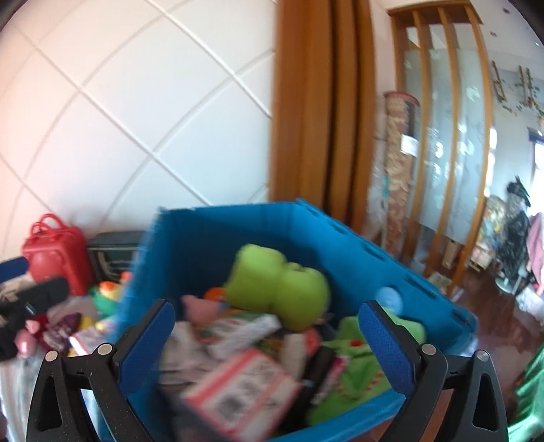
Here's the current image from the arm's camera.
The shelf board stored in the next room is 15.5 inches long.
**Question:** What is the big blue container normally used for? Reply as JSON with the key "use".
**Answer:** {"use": "storing and carrying things"}

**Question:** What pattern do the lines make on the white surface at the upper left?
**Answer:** a diagonal diamond grid

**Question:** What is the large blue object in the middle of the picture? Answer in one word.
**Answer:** bin

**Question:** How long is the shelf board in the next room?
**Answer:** 15.5 inches

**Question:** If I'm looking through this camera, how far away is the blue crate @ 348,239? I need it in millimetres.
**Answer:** 417 millimetres

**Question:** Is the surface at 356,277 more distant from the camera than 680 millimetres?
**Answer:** no

